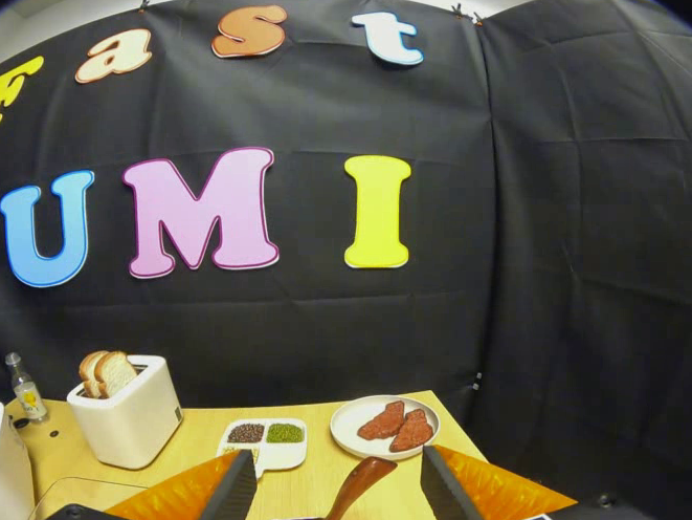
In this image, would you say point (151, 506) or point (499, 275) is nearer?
point (151, 506)

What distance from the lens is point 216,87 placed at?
26.16 inches

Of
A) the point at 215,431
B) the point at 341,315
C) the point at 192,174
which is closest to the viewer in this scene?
the point at 215,431

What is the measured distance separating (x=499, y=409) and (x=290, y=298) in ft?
2.31

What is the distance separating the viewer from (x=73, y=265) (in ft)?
1.98

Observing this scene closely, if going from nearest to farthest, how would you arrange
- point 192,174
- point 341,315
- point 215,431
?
point 215,431
point 192,174
point 341,315

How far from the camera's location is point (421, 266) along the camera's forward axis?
2.710 feet

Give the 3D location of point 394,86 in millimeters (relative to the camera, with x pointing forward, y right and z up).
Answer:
(783, 132, 539)

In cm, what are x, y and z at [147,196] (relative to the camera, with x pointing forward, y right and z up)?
(64.8, -44.4, 18.0)

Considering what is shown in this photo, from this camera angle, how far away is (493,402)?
2.744 feet

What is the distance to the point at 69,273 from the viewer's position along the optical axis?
23.59 inches

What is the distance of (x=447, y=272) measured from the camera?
84.7cm

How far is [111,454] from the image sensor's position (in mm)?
356

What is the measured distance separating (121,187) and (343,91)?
23.29 inches

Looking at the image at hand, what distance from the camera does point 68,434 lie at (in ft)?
1.40

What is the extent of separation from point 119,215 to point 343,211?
526mm

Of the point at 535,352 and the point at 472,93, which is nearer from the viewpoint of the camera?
the point at 535,352

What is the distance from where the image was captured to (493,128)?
87.1 cm

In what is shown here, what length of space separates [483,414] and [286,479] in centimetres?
71.3

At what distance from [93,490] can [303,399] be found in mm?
568

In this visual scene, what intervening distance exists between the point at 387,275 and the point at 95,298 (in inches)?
28.32

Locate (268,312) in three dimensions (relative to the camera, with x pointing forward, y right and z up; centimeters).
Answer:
(73.5, -17.7, -13.4)
